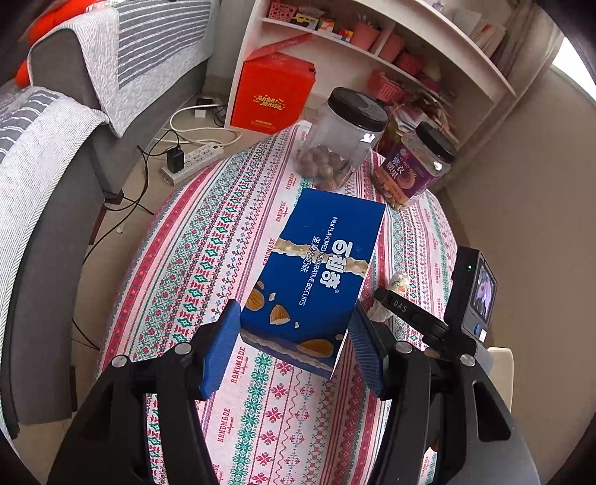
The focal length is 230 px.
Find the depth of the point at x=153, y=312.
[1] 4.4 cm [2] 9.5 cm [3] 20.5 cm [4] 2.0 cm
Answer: [3]
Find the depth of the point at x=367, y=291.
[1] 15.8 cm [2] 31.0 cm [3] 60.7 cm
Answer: [2]
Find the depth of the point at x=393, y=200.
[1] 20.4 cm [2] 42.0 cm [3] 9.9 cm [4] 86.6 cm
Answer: [2]
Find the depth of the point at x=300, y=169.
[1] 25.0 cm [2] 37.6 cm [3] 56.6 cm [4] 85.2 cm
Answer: [2]
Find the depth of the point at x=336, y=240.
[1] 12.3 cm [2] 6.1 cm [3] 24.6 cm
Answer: [1]
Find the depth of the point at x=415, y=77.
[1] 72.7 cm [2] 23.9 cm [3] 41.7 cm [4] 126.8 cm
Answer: [1]
